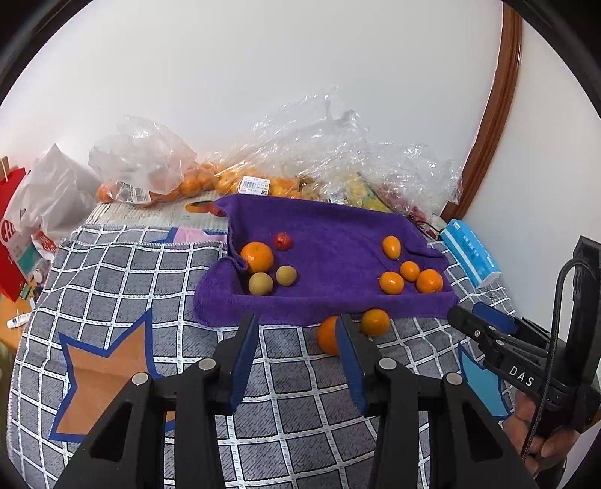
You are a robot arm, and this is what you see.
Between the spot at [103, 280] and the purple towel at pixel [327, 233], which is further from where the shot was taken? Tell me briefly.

It would be the purple towel at pixel [327, 233].

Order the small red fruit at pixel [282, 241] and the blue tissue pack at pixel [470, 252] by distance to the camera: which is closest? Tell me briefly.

Should be the small red fruit.

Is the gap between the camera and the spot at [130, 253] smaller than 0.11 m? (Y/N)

N

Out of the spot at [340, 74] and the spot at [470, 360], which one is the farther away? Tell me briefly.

Looks like the spot at [340, 74].

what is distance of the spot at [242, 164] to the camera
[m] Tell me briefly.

0.395 m or so.

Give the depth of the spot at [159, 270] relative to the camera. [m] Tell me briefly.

About 0.251 m.

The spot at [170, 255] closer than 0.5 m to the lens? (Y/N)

Y

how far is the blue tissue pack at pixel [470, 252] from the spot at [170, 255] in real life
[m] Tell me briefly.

0.543 m

